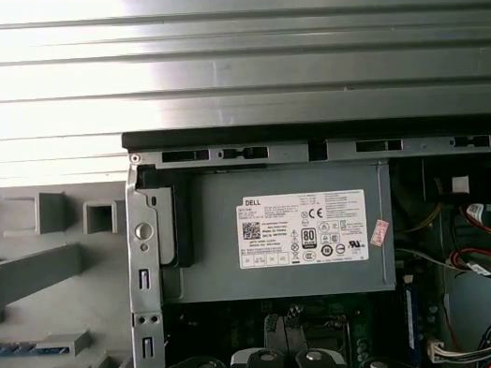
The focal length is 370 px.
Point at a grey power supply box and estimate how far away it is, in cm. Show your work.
Location: (283, 230)
Endpoints: (192, 236), (389, 224)
Span in the image = sqrt((389 - 192)**2 + (236 - 224)**2) = 197 px
Actual span ~ 11.8 cm
Distance from the camera = focal length * actual span / span in the image = 370 * 11.8 / 197 = 22.2 cm
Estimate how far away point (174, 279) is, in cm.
21.9
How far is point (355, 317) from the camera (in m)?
0.361
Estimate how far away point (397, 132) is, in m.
0.214
